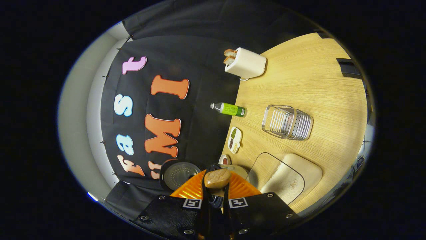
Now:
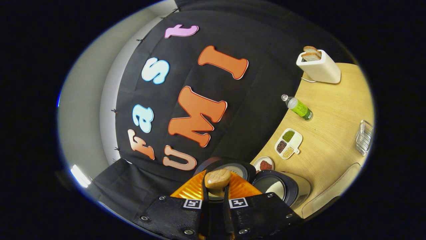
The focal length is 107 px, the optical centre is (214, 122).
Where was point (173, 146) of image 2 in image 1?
[153, 161]
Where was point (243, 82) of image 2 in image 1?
[188, 100]
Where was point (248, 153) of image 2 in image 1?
[211, 154]
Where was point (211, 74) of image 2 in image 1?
[163, 100]
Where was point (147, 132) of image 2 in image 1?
[132, 154]
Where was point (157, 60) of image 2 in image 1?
[123, 96]
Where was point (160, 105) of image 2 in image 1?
[134, 132]
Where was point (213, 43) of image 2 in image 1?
[159, 72]
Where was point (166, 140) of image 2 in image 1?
[147, 158]
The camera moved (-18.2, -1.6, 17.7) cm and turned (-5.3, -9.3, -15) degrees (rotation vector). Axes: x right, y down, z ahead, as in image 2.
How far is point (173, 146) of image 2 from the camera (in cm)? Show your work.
Same point in image 1: (153, 161)
Lens distortion: too large to triangulate
Estimated depth ≈ 78.3 cm
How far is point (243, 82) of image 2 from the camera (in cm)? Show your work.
Same point in image 1: (188, 100)
Lens distortion: too large to triangulate
Estimated depth ≈ 57.0 cm
